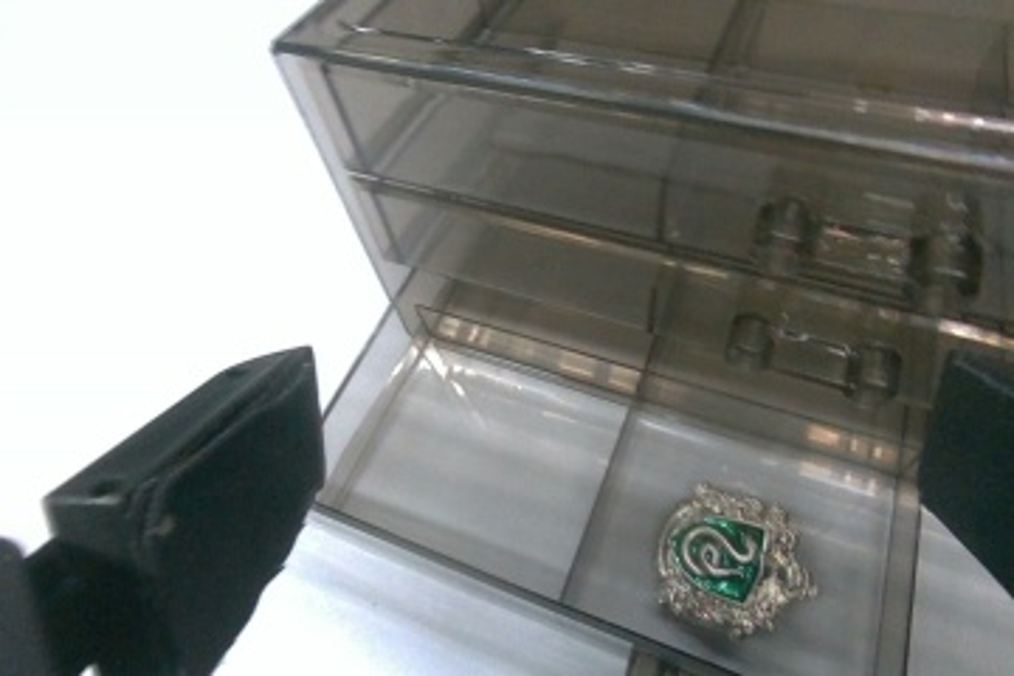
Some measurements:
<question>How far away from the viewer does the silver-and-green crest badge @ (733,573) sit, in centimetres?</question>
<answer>I'd estimate 15.2 centimetres.</answer>
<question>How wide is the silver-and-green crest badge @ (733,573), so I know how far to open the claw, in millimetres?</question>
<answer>Looks like 40 millimetres.</answer>
